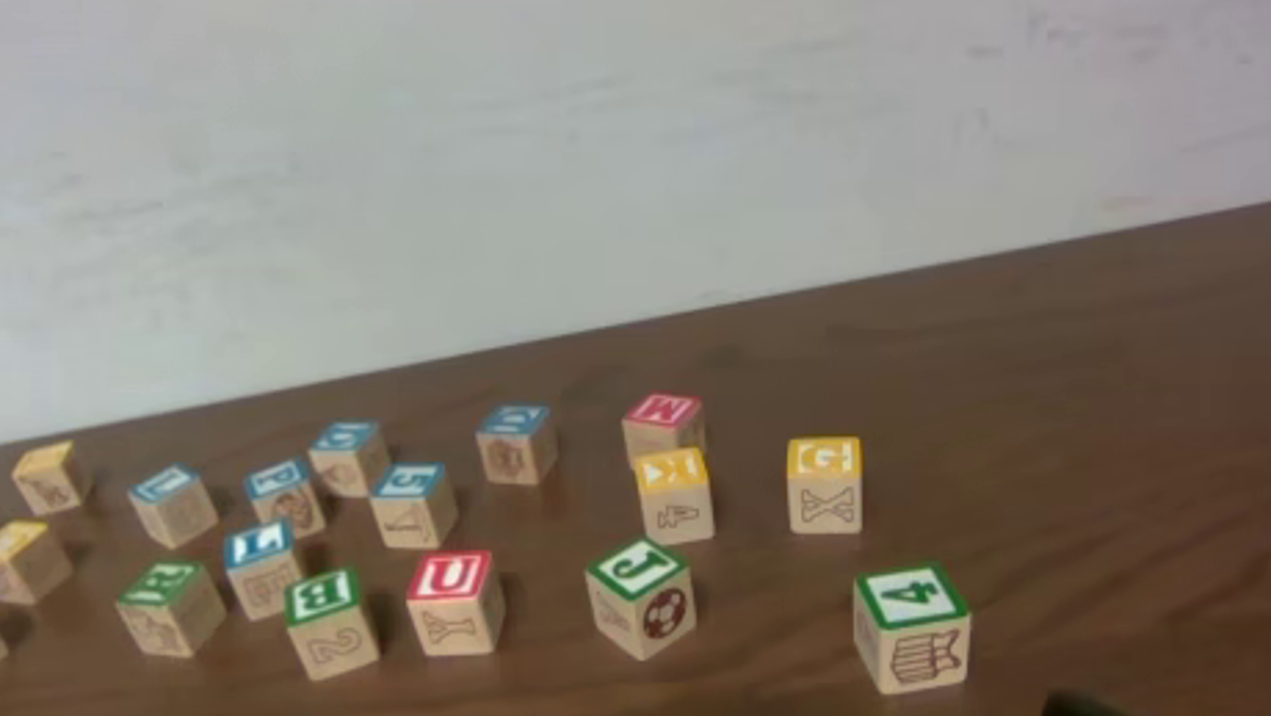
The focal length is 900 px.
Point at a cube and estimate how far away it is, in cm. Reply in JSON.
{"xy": [913, 620], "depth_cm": 29.4}
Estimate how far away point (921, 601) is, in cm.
30.1
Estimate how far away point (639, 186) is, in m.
0.58
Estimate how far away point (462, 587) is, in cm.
35.4
